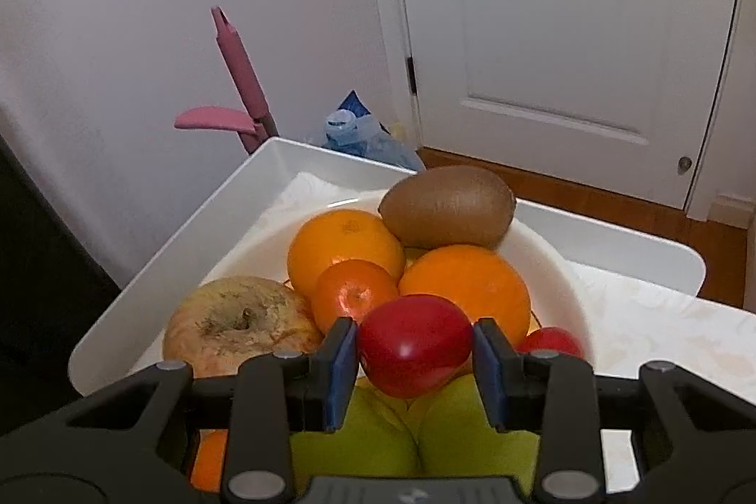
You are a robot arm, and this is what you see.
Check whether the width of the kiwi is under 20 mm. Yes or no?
No.

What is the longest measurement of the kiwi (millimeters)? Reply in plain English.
A ruler laid along the kiwi would read about 64 mm.

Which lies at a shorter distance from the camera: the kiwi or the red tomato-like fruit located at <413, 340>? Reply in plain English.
Of the kiwi and the red tomato-like fruit located at <413, 340>, the one in front from the camera's view is the red tomato-like fruit.

